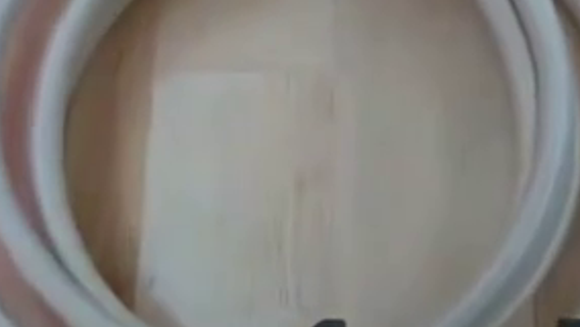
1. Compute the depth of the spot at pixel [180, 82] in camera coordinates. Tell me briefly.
Depth: 170 mm.
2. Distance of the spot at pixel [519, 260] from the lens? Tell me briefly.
The spot at pixel [519, 260] sits about 131 mm away.
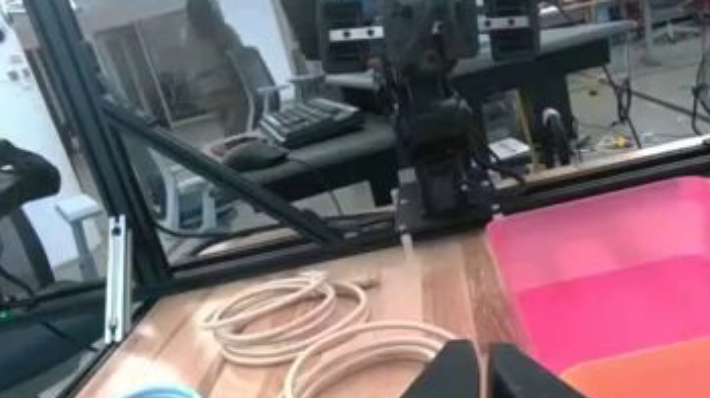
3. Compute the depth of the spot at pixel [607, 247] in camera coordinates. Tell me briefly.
Depth: 555 mm.
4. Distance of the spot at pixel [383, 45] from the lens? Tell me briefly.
The spot at pixel [383, 45] sits about 585 mm away.
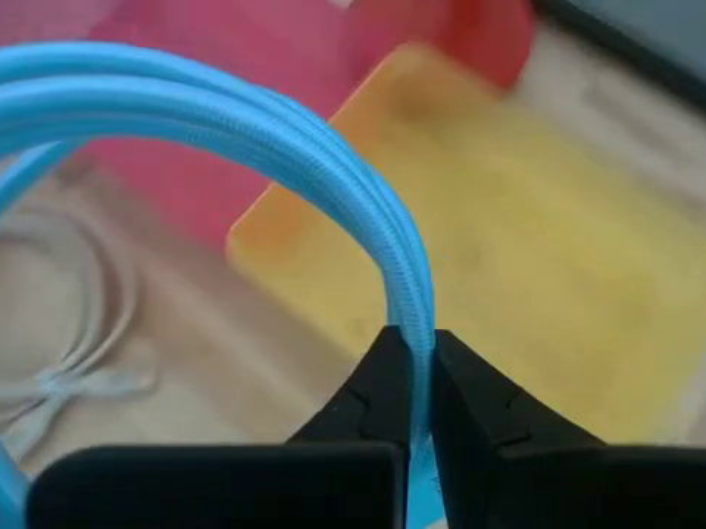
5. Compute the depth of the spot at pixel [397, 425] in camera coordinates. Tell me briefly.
Depth: 63 mm.
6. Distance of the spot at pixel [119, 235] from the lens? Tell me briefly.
The spot at pixel [119, 235] sits about 354 mm away.
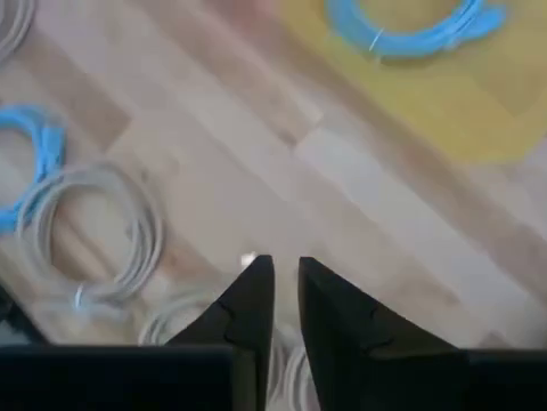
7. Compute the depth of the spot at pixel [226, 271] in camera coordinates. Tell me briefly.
Depth: 361 mm.
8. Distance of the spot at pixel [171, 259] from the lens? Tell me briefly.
The spot at pixel [171, 259] sits about 368 mm away.
